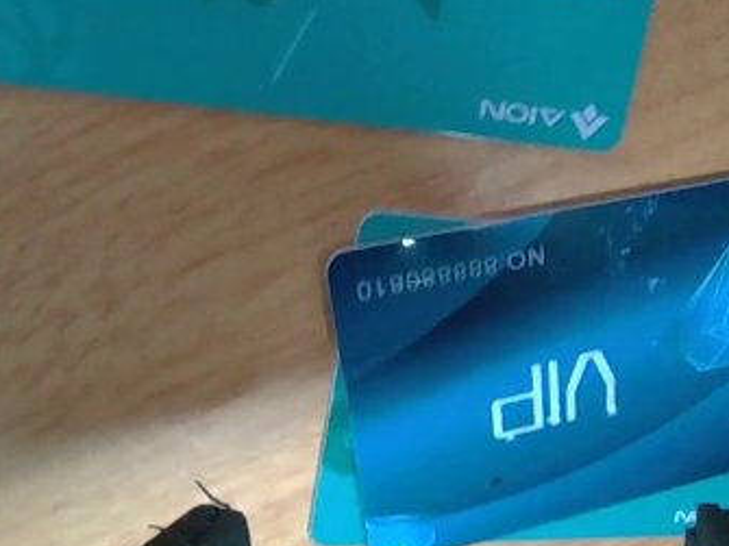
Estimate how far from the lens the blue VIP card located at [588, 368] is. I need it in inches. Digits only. 5.1
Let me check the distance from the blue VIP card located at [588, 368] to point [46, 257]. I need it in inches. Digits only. 3.0
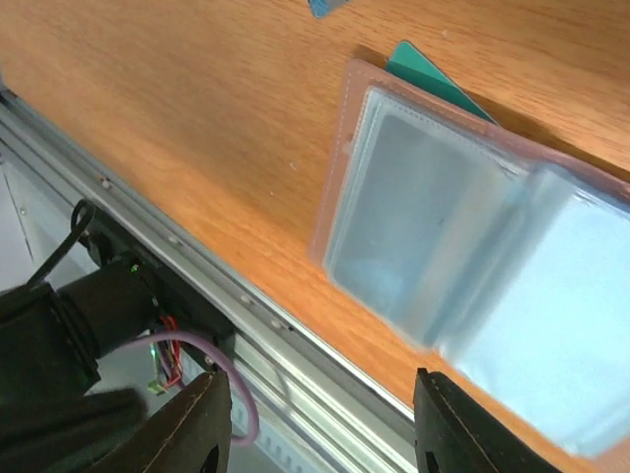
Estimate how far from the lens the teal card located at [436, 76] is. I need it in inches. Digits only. 5.9
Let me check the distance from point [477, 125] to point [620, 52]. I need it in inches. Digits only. 1.6
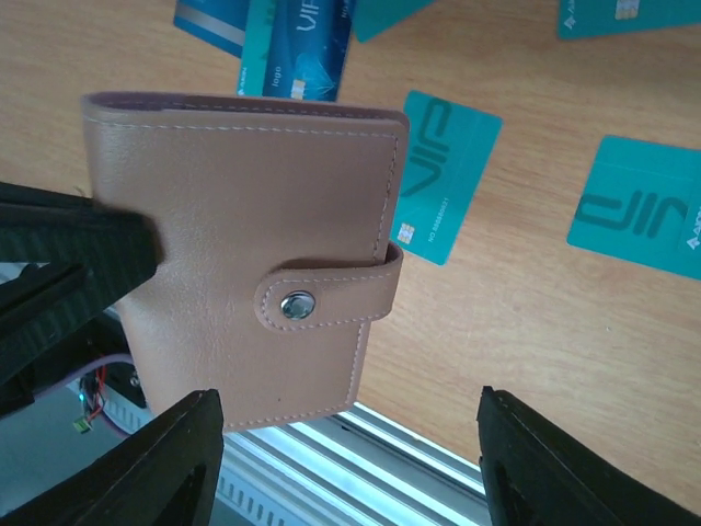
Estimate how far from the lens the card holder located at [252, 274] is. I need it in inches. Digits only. 4.7
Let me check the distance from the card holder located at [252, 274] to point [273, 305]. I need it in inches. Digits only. 0.4
